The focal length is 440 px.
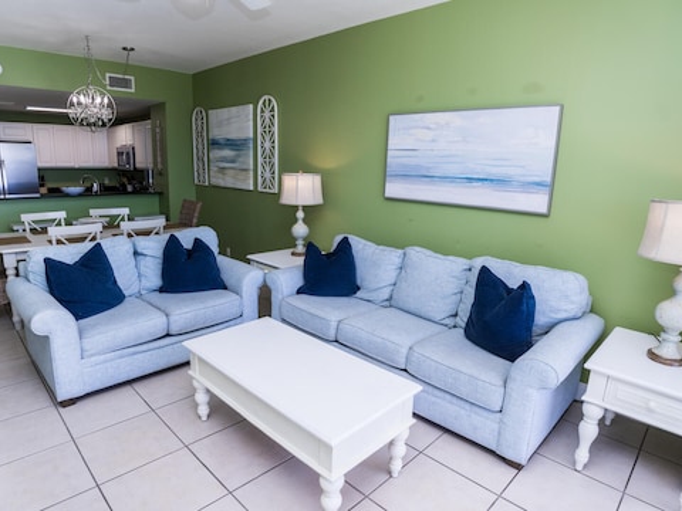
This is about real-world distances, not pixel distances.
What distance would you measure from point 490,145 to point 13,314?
4082mm

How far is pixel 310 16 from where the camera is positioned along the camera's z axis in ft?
11.5

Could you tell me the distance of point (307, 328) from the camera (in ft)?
10.2

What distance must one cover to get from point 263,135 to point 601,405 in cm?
399

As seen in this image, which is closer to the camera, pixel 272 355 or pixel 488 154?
pixel 272 355

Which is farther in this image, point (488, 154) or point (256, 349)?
point (488, 154)

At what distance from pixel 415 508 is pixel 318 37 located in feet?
12.5

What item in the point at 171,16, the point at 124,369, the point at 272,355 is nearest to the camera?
the point at 272,355

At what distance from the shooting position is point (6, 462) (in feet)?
7.00

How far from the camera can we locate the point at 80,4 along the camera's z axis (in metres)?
3.32

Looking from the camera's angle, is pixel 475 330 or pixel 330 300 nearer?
pixel 475 330

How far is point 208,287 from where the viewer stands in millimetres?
3422

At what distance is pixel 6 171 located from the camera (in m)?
6.55

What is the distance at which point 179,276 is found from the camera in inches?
132

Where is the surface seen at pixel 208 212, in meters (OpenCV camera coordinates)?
(-1.82, -0.59, 5.96)

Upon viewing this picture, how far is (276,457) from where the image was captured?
2231 mm

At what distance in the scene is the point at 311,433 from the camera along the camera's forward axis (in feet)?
5.65

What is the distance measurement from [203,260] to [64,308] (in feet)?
3.36

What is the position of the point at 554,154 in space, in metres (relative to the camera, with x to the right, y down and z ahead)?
(1.32, -0.63, 2.68)

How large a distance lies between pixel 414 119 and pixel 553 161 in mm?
1082

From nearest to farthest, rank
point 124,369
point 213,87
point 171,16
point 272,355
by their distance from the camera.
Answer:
point 272,355 → point 124,369 → point 171,16 → point 213,87

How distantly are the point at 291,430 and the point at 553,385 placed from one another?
1213mm

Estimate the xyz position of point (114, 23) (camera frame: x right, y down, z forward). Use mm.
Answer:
(-1948, -1997, 3742)
